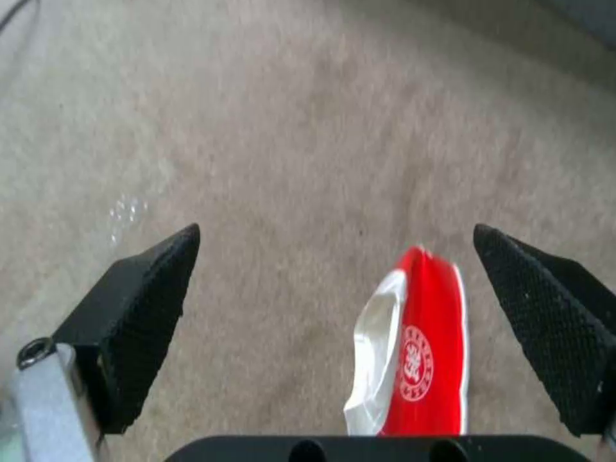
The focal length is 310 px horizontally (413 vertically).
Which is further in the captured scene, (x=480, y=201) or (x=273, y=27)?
(x=273, y=27)

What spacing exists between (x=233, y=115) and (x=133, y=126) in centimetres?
15.9

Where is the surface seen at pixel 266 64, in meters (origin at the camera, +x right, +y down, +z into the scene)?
(-0.060, -0.170, 0.429)

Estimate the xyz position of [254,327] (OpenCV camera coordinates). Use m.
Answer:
(-0.053, 0.069, 0.296)

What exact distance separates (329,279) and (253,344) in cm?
8.4

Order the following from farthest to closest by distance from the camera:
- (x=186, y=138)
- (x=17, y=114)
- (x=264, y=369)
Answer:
(x=17, y=114), (x=186, y=138), (x=264, y=369)

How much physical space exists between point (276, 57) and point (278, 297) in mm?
259

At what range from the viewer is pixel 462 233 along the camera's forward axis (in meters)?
0.298

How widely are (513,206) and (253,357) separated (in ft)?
0.875

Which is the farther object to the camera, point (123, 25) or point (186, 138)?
point (123, 25)

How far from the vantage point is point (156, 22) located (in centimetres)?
52.1

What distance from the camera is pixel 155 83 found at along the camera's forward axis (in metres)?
0.472

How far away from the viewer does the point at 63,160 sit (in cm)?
45.3

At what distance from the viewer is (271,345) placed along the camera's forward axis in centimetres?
28.7

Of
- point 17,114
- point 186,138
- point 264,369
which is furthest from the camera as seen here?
point 17,114

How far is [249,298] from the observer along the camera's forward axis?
309mm

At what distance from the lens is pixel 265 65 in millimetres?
429

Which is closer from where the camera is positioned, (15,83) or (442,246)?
(442,246)

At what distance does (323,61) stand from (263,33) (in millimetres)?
105

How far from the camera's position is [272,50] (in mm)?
436

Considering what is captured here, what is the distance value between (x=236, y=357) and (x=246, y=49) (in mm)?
325

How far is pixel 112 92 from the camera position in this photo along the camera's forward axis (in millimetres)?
487

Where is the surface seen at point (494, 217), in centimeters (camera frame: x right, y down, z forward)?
(17.5, -0.9, 29.8)
